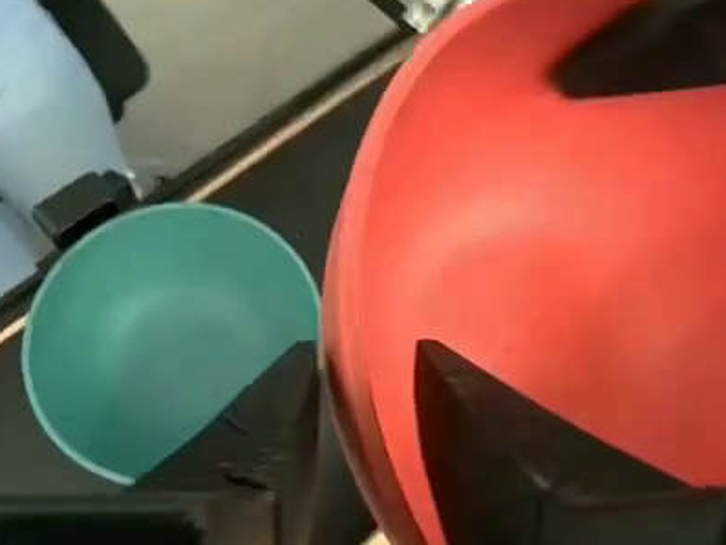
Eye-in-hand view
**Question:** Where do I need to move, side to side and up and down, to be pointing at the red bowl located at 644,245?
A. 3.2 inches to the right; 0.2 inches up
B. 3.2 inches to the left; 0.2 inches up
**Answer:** A

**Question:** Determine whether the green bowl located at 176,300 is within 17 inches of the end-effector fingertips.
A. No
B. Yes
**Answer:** B

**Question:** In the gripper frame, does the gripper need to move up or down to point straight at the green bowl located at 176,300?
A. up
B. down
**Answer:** B

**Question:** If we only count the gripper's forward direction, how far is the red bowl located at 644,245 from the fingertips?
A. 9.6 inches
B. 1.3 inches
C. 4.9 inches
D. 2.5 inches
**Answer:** D

